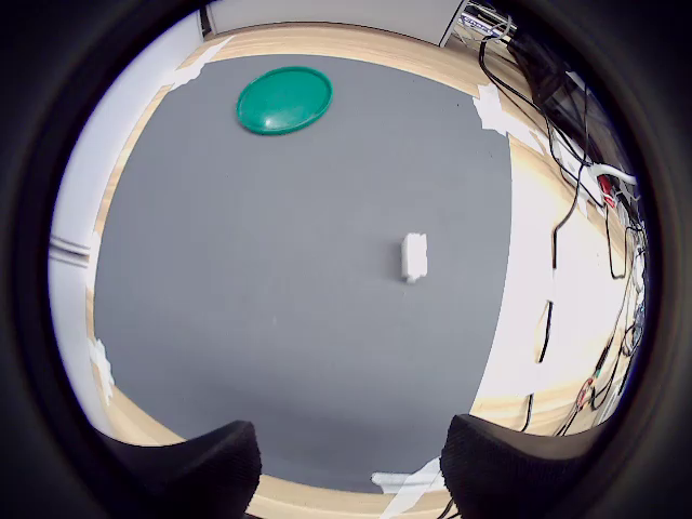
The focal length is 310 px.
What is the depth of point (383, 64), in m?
0.232
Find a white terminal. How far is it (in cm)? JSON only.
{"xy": [414, 258], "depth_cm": 19.0}
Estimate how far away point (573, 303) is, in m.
0.219
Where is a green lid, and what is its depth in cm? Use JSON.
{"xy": [284, 100], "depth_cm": 21.6}
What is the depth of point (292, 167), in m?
0.213
